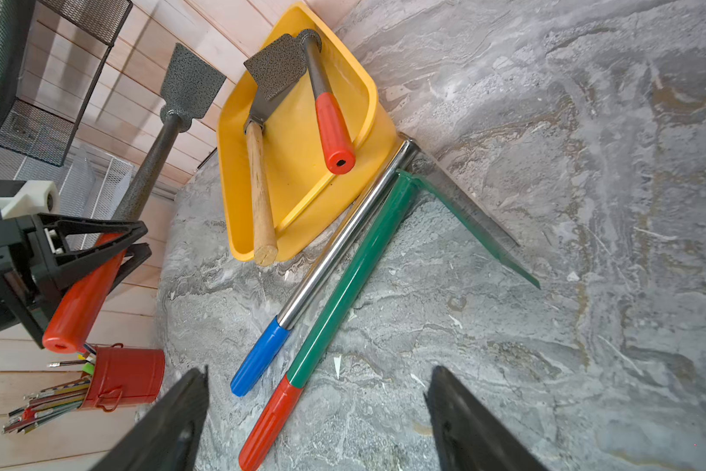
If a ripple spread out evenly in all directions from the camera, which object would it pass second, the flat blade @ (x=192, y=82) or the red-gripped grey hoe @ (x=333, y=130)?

The flat blade.

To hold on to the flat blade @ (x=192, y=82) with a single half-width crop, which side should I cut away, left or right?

Right.

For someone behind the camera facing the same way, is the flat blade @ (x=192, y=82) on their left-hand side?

Yes.

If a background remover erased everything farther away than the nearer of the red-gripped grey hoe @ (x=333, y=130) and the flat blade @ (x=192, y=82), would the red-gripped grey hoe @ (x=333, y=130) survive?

Yes.

